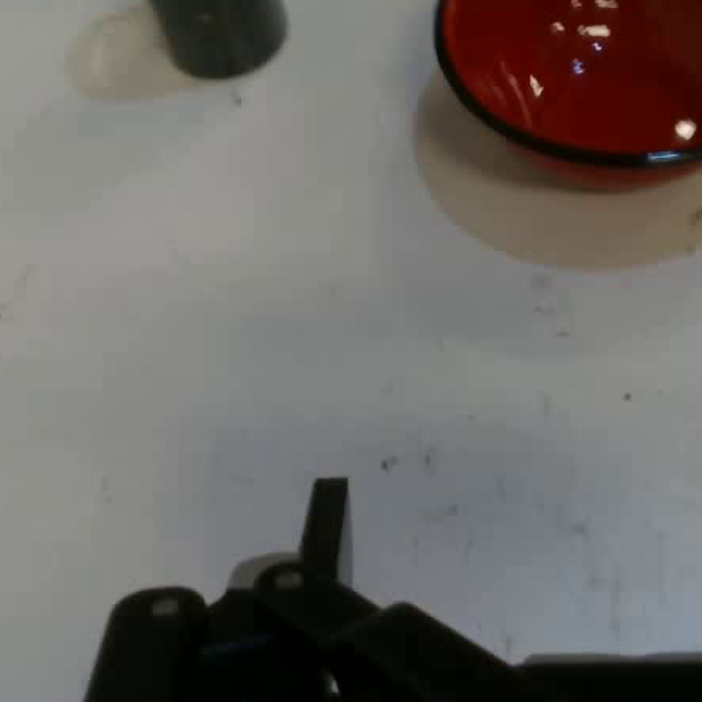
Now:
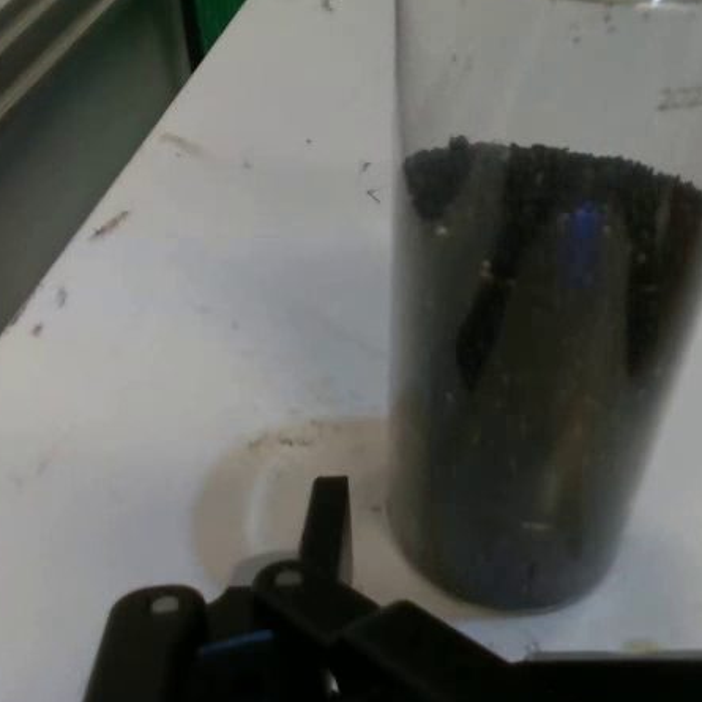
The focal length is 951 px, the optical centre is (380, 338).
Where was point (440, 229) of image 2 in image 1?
out of view
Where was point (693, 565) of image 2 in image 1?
[323, 48]
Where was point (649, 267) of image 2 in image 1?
out of view
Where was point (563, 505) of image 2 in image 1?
[215, 4]
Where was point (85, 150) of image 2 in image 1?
out of view
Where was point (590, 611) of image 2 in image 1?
[266, 75]
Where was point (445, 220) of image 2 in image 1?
out of view
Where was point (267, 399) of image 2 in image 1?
out of view
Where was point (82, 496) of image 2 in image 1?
[12, 58]
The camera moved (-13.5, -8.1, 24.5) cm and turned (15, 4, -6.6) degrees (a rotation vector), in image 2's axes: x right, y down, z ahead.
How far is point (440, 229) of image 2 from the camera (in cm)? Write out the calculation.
In image 1: out of view, so can't triangulate
Depth ≈ 16.7 cm
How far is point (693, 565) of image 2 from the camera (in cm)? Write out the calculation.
In image 1: (323, 48)
Lens distortion: small
Corrected for the turn = (323, 48) rotated by (-15, -4, 6.6) degrees = (278, 296)
Disparity in x = 278 − 693 = -415 px
Pixels from centre = 278 − 380 = -102 px
Depth = (focal length × move right − pixels from centre × move ahead) / disparity = (951 × (-13.5) − (-102) × 24.5) / (-415) = (-12838.5 − (-2499)) / (-415) = -10339.5 / (-415) = 24.9 cm
